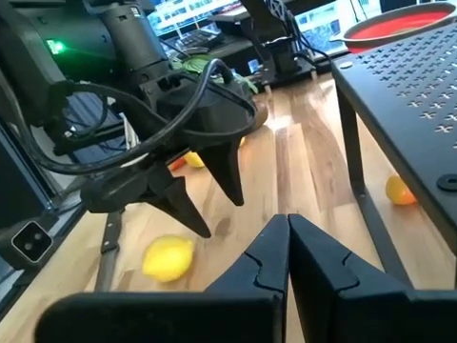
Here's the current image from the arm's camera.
Pick the item nearer the photo's right edge: the yellow lemon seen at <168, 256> or the small round orange fruit seen at <399, 193>?
Answer:
The small round orange fruit.
Between the small round orange fruit seen at <399, 193> and the yellow lemon, which would max() with key set to pixel x return, the small round orange fruit seen at <399, 193> or the yellow lemon?
Answer:
The small round orange fruit.
If the photo is cropped starting at the upper edge, would the small round orange fruit seen at <399, 193> be removed before the yellow lemon?
Answer:
Yes.
